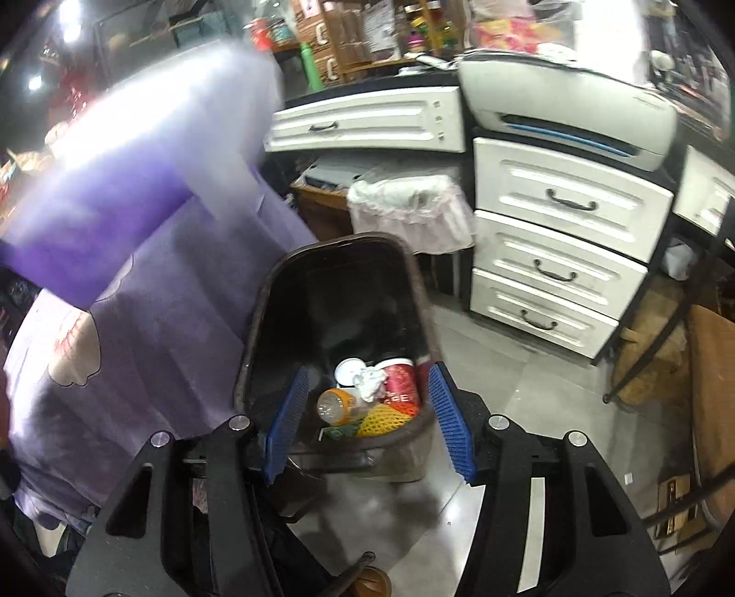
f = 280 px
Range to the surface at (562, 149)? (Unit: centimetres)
Looks like 37.1 centimetres.

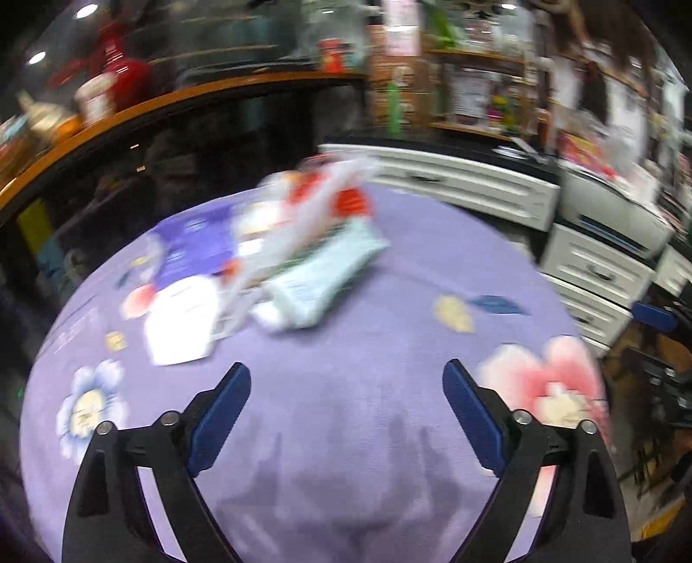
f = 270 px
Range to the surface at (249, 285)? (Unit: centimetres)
Looks like 20.1 centimetres.

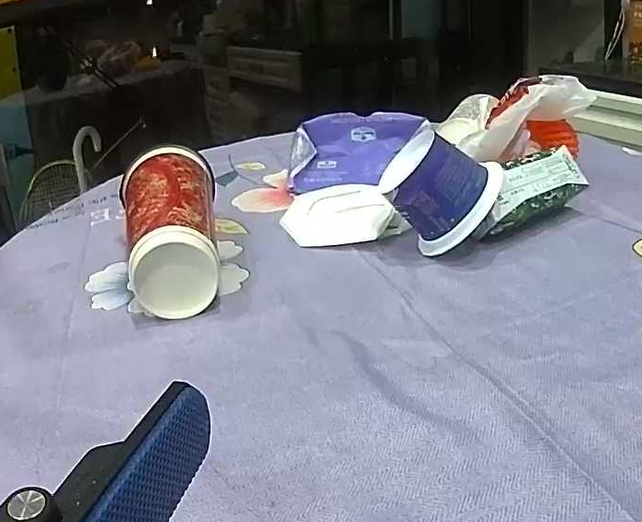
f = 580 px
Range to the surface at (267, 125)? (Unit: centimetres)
Looks like 228.4 centimetres.

